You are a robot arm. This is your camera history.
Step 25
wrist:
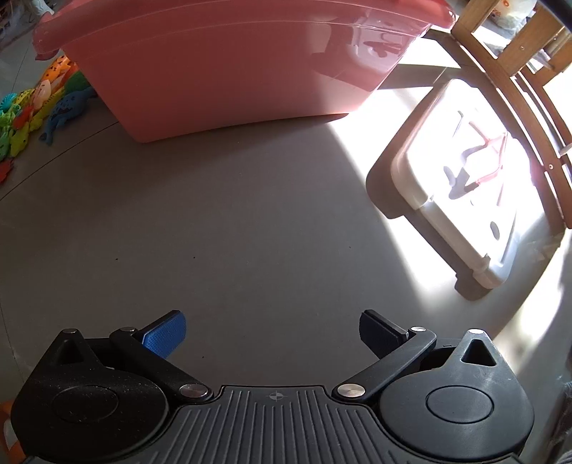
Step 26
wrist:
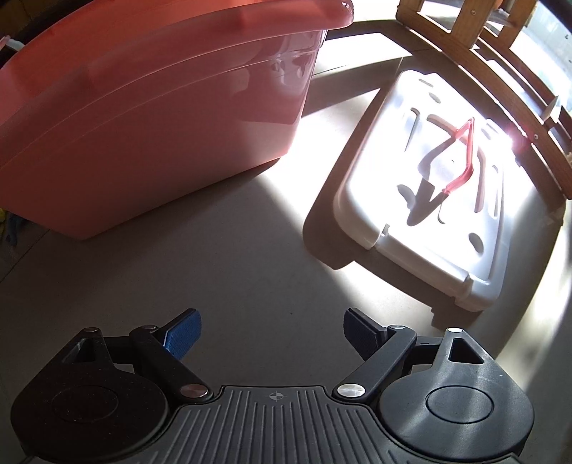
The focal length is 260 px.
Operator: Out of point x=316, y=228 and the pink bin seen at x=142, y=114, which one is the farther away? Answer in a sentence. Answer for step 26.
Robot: Comparing point x=316, y=228 with the pink bin seen at x=142, y=114, the object at greater depth is point x=316, y=228.
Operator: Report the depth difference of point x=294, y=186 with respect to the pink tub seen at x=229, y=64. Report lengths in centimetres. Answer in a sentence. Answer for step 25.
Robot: From the viewpoint, point x=294, y=186 is farther than the pink tub seen at x=229, y=64 by approximately 8.2 centimeters.
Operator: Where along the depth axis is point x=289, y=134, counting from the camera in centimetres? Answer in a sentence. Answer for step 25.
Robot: From where the picture was taken, point x=289, y=134 is about 23.1 centimeters away.
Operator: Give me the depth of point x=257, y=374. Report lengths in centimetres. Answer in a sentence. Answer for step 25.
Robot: Seen from the camera, point x=257, y=374 lies at a depth of 19.0 centimeters.
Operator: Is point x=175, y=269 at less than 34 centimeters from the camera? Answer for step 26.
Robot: Yes
